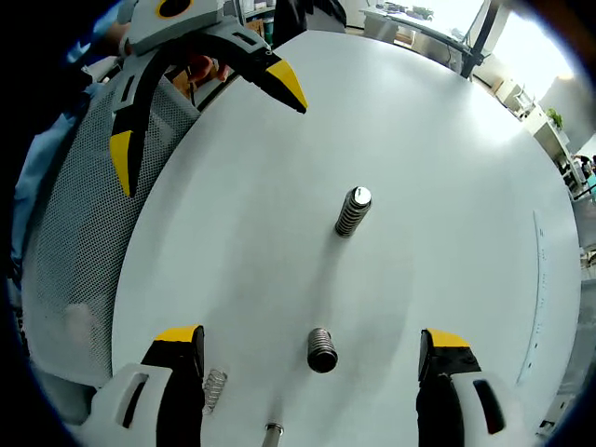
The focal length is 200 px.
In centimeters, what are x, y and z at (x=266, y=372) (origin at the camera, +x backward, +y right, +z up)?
(-13.1, -3.2, -10.8)

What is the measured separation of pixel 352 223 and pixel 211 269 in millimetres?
120

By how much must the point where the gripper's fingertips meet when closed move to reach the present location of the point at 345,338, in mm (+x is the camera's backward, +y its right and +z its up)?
(-14, 26, -16)

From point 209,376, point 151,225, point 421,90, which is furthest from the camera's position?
point 421,90

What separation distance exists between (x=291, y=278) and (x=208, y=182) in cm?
12.7

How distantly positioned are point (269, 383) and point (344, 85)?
0.365 metres

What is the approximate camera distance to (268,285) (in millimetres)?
151

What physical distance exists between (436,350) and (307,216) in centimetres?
13.6

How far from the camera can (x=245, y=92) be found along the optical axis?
22.1 centimetres

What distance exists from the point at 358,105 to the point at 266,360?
0.971 ft

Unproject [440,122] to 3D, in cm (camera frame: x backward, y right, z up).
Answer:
(-20.6, 19.6, 17.2)

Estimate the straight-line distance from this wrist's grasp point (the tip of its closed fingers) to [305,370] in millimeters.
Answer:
43

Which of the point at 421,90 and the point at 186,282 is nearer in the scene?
the point at 186,282

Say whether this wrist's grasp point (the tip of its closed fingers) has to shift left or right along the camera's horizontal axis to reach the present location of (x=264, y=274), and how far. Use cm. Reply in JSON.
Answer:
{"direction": "left", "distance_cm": 3.7}

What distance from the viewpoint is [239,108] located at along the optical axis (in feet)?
0.688

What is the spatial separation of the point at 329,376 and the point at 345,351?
26 mm

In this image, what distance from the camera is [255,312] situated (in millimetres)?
146

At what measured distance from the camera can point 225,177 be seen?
7.04 inches

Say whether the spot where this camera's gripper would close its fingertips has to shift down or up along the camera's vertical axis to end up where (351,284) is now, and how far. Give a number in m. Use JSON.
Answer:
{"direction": "up", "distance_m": 0.026}

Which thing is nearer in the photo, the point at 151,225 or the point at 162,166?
the point at 151,225

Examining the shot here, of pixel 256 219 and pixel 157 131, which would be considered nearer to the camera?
pixel 256 219

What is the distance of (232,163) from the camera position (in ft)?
0.602

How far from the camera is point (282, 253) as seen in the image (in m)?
0.158

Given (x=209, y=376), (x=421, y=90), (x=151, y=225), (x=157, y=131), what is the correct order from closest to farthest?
(x=209, y=376)
(x=151, y=225)
(x=157, y=131)
(x=421, y=90)

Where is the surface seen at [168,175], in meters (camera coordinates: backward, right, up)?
(-0.184, -0.164, 0.075)

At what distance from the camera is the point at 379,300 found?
14.7cm

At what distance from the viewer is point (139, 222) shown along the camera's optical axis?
168mm
